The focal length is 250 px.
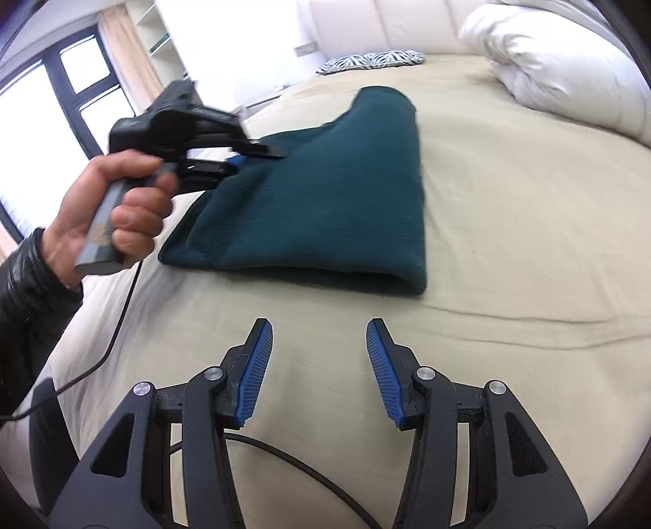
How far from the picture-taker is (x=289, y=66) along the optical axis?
150.5 centimetres

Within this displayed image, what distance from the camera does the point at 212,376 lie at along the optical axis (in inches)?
2.73

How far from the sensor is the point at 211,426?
4.9cm

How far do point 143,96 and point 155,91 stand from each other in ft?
0.411

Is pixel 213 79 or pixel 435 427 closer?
pixel 435 427

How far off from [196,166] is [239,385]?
0.218 metres

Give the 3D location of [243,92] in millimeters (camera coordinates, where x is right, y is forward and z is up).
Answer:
(-593, 1631, 1375)

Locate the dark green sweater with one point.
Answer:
(326, 211)

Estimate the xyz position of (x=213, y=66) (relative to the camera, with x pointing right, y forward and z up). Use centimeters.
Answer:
(-80.1, 136.7, 151.0)

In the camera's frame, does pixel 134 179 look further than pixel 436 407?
Yes

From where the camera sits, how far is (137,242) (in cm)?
15.0

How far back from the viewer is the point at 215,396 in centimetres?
6.4

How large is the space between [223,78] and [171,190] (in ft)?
6.440

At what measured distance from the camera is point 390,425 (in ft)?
0.288

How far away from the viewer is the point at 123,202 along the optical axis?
143mm

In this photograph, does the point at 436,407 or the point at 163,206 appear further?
the point at 163,206

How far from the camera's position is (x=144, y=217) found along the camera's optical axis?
0.150 metres

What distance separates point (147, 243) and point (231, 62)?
208.3 centimetres
